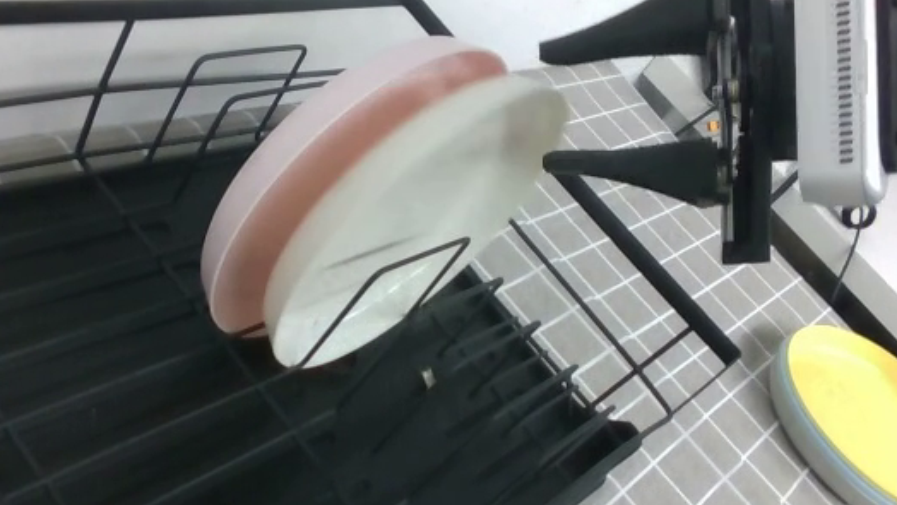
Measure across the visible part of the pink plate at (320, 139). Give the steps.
Real size ≈ 15.1 cm
Edges: (206, 289), (449, 38)
Size in pixels = √((449 - 206)² + (289 - 38)²) = 349 px
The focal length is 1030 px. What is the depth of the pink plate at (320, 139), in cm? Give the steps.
Depth = focal length · real size / size in pixels = 1030 · 15.1 / 349 = 44.6 cm
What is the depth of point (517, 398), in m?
0.623
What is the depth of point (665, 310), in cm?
80.6
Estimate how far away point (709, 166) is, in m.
0.407
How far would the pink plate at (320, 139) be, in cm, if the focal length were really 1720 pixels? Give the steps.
Depth = focal length · real size / size in pixels = 1720 · 15.1 / 349 = 74.4 cm
